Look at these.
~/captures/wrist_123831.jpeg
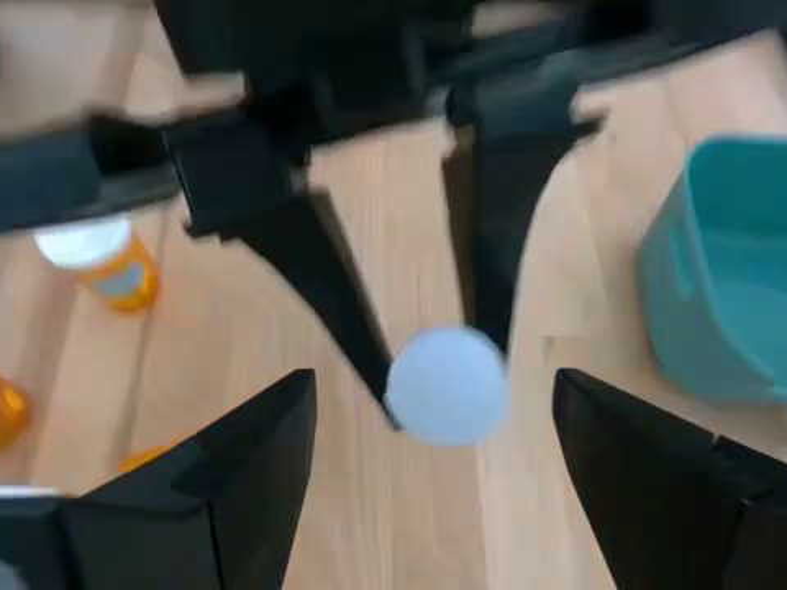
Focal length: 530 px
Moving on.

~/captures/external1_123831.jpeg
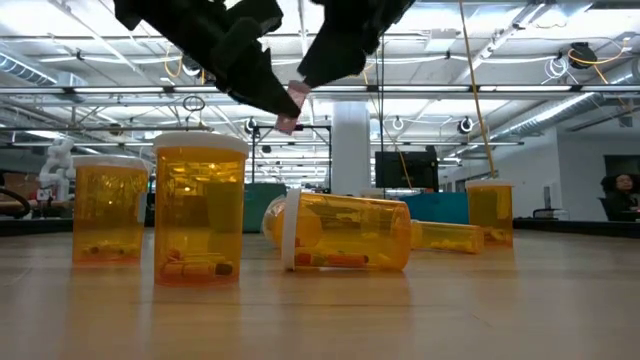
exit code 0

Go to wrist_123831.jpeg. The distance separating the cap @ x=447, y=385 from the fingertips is 0.009 meters.
